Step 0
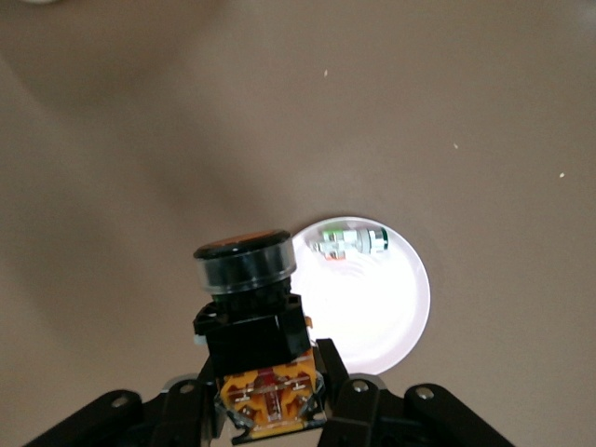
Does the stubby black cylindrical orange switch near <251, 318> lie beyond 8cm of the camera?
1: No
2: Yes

2

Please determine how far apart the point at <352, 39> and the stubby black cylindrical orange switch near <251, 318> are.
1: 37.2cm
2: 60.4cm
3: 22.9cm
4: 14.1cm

1

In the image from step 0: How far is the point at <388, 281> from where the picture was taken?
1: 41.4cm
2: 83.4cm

1

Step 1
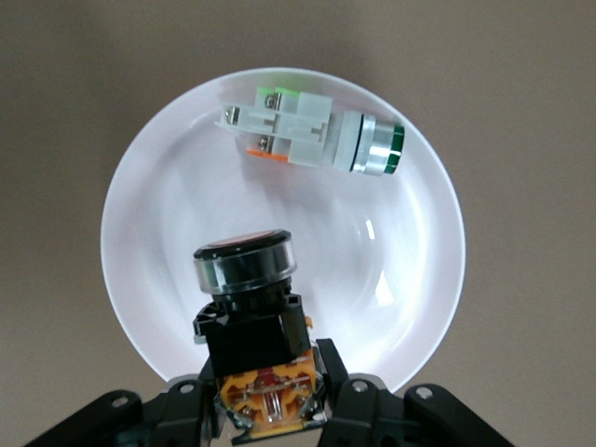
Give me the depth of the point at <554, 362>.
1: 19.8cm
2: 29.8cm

1

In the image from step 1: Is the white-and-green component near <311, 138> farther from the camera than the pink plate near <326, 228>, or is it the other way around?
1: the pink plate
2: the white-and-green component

1

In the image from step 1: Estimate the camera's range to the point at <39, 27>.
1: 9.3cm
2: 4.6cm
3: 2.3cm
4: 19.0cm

4

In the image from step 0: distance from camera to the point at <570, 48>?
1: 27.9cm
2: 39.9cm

2

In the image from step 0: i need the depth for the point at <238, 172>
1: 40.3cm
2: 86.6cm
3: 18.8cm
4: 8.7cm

1

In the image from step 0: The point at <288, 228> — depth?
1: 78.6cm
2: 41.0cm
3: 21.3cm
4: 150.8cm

2

